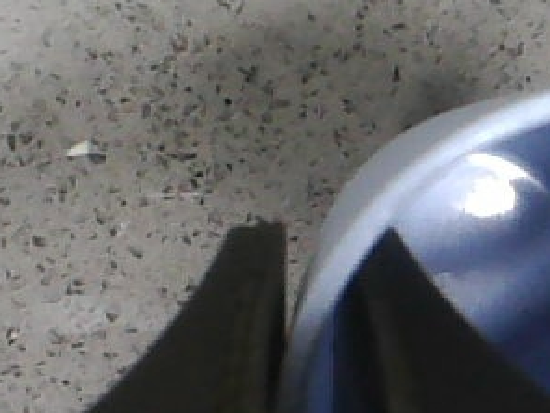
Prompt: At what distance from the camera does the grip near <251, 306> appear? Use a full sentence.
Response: The camera is separated from the grip near <251, 306> by 99 mm.

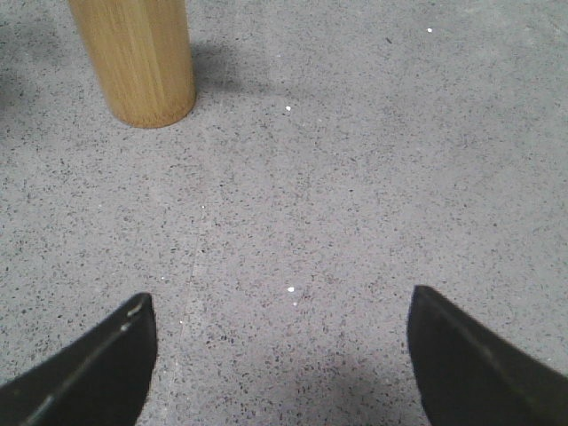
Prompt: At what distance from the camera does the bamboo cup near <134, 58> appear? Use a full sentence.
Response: The camera is separated from the bamboo cup near <134, 58> by 312 mm.

